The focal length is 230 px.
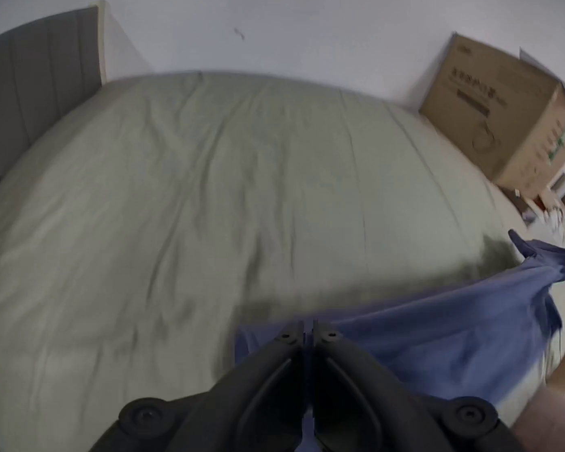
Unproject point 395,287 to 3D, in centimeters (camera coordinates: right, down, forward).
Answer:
(13.9, 7.7, 25.6)

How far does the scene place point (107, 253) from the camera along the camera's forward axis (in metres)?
0.227

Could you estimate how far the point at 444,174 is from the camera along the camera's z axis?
19.73 inches

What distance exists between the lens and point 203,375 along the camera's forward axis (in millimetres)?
169

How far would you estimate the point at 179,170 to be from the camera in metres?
0.337

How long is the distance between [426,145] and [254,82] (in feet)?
2.031

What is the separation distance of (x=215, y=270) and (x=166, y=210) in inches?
4.51

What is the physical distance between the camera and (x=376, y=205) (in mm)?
353

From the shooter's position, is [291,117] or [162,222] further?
[291,117]

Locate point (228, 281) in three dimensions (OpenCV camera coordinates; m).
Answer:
(-0.057, 0.058, 0.233)

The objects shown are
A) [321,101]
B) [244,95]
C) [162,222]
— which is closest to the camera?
[162,222]

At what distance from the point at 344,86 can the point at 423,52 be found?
17.12 inches

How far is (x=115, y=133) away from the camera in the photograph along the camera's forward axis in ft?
1.293

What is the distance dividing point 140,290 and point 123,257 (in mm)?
51

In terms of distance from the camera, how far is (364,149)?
48.2 centimetres

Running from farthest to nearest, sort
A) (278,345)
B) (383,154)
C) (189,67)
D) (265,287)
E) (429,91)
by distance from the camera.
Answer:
(429,91) > (189,67) > (383,154) > (265,287) > (278,345)

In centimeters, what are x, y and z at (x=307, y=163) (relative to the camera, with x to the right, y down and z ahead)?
(4.3, -11.2, 40.0)

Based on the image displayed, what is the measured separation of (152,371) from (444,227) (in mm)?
473

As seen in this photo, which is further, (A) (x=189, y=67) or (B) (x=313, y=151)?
(A) (x=189, y=67)

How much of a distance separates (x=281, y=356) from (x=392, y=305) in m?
0.213

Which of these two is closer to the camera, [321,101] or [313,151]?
[313,151]

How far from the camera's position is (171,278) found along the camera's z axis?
22.4cm

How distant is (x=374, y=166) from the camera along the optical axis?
0.438 meters
